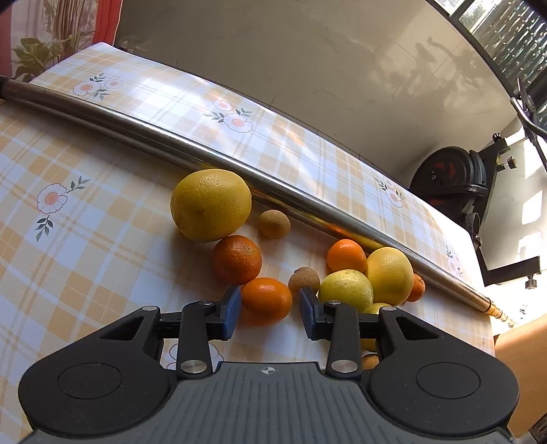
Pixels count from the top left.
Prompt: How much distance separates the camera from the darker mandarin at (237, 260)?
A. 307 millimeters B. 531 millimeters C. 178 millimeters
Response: C

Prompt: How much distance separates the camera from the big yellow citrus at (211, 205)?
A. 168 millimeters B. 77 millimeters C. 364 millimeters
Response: A

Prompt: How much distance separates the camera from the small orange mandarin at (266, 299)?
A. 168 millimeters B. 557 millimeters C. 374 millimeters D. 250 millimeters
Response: A

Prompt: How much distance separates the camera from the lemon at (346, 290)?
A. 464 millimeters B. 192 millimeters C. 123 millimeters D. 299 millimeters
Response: B

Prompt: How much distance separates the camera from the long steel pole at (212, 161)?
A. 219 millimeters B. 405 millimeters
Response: A

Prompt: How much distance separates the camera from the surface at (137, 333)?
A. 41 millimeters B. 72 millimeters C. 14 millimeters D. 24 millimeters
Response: B

